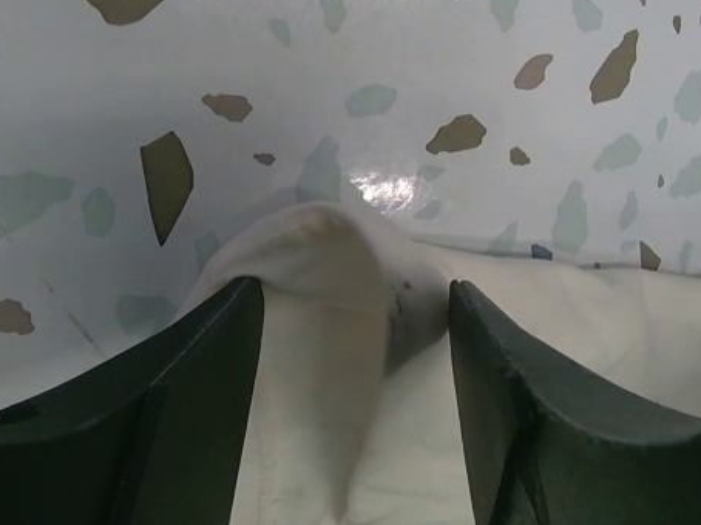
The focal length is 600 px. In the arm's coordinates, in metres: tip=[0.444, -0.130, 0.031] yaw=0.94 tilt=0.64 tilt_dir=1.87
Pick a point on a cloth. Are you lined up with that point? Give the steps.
Cloth: at (351, 468)
Going straight down, the gripper lands at: (346, 282)
Offset right in the image: about 0.001 m
Offset up in the image: about -0.062 m
Image right, in the arm's axes = (cos(yaw), sin(yaw)) = (cos(0.94), sin(0.94)) = (0.590, 0.808)
Image up, in the arm's axes = (-sin(yaw), cos(yaw)) = (-0.808, 0.590)
Move = offset right * image right + offset up * image up = 0.001 * (0.590, 0.808) + (-0.062) * (-0.808, 0.590) = (0.051, -0.036) m
Target = tip + move = (0.444, -0.130) + (0.051, -0.036) = (0.495, -0.166) m
Distance to move = sqrt(0.051^2 + (-0.036)^2) = 0.062 m
Lined up (within 0.02 m)? 0.062 >= 0.02, so no
